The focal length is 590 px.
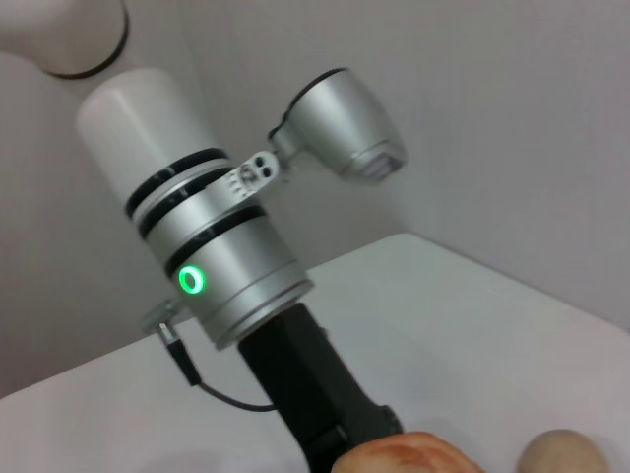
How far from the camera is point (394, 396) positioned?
1.766ft

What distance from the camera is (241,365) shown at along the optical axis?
64.9 centimetres

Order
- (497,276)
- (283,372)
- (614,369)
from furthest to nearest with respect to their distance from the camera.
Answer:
1. (497,276)
2. (614,369)
3. (283,372)

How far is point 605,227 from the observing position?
53.3 centimetres

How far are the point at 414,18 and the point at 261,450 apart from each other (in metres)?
0.473

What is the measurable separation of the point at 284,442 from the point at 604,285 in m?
0.326

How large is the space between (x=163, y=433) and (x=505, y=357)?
32.9cm

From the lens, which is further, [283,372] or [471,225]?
[471,225]

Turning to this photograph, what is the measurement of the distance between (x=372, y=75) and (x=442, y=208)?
193mm

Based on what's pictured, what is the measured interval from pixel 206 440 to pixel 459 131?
1.368 ft

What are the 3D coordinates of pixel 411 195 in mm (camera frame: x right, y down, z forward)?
(122, -57, 808)

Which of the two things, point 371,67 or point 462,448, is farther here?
point 371,67

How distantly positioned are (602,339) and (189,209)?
41.1cm

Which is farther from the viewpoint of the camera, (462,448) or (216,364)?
(216,364)

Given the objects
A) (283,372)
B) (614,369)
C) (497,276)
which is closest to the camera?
(283,372)

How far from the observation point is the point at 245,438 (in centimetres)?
53.7

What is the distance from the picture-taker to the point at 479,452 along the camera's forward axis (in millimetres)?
455

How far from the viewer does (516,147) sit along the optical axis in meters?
0.597

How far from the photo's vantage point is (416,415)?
509mm

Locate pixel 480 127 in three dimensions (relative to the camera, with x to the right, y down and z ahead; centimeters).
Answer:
(16.8, -11.7, 63.4)

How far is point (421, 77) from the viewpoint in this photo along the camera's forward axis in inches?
27.09

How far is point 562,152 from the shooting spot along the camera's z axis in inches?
21.47

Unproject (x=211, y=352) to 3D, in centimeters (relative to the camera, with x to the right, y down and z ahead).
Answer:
(-12.7, 13.1, 68.7)
